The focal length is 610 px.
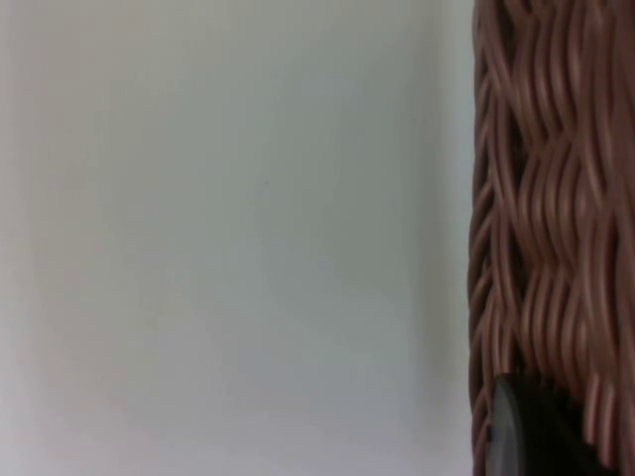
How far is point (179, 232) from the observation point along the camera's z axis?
0.296 meters

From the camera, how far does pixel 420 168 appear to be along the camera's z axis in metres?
0.349

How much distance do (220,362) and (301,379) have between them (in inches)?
1.73

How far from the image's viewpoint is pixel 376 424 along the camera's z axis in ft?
1.095

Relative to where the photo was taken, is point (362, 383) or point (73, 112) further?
point (362, 383)

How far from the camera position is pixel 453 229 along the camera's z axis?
1.171 ft

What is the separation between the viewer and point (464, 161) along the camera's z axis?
361 mm

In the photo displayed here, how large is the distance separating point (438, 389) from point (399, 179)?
0.399 feet

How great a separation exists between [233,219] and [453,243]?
0.434 ft

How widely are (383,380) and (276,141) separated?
0.468 feet

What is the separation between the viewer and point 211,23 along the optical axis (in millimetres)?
305

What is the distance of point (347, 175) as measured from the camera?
33.2 cm

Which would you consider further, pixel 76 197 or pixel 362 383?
pixel 362 383

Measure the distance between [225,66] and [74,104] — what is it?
7.4cm

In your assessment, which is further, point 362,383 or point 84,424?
point 362,383

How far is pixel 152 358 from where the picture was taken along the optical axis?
0.290 metres

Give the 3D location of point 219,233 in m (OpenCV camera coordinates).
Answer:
(-0.051, -0.008, 0.303)

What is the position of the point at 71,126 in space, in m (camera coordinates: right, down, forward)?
(-0.114, -0.056, 0.280)

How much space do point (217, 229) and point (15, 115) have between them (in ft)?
0.335

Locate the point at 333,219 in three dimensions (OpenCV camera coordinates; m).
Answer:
(0.007, -0.016, 0.327)

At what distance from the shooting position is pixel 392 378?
1.112 feet
